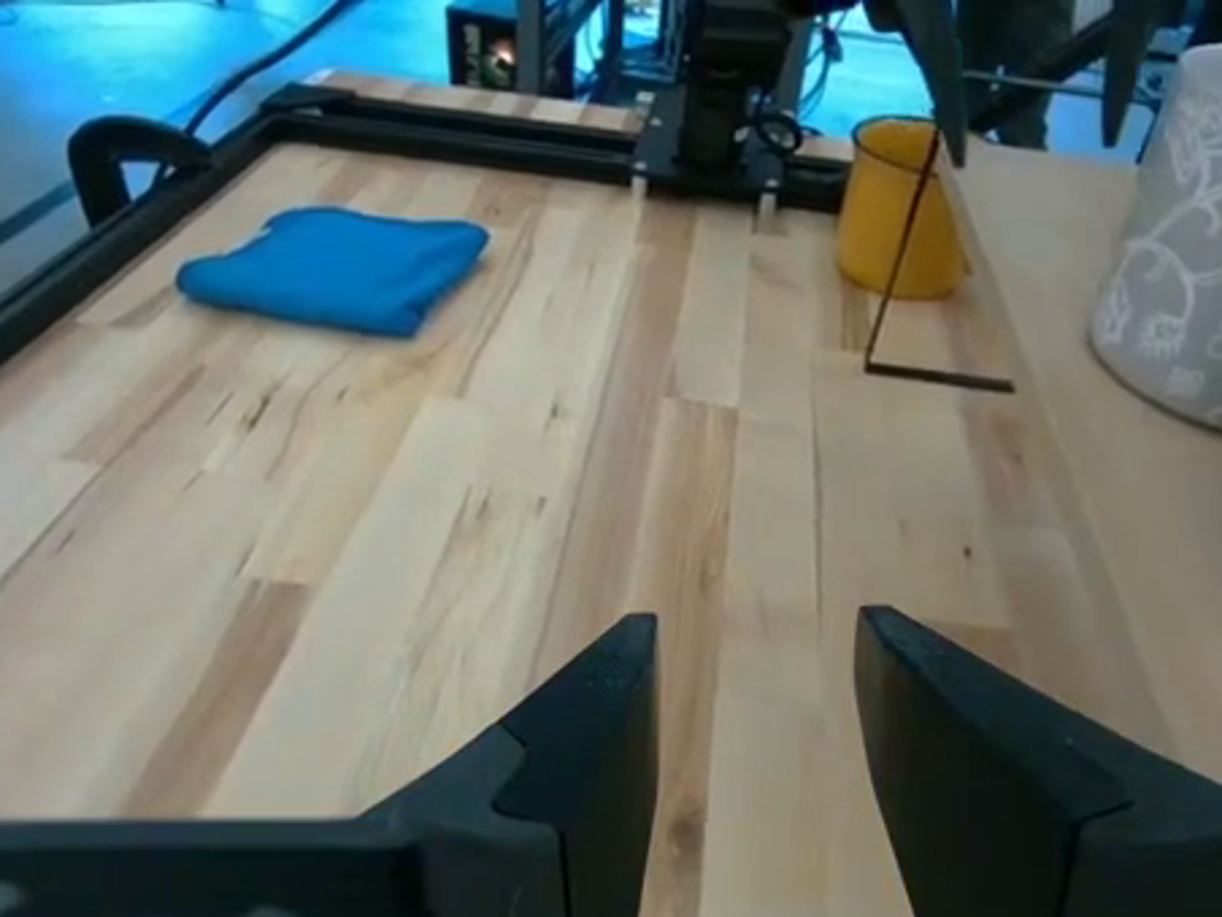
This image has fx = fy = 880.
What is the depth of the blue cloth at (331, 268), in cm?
55.0
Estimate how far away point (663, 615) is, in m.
0.394
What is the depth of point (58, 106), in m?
2.758
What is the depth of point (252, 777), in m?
0.314
